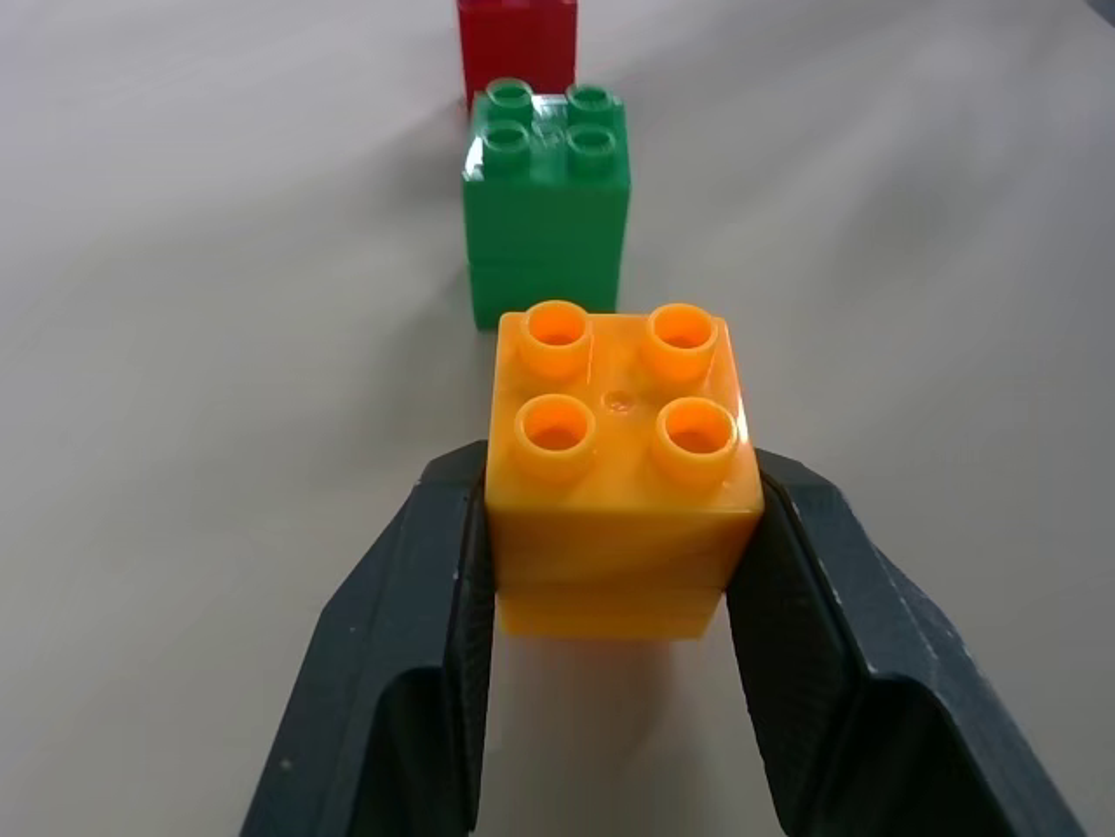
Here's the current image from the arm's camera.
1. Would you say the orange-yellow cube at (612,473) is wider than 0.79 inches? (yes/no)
yes
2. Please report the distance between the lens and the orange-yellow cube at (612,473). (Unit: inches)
3.1 inches
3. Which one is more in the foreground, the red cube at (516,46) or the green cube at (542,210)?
the green cube
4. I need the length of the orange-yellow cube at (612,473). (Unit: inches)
1.8 inches
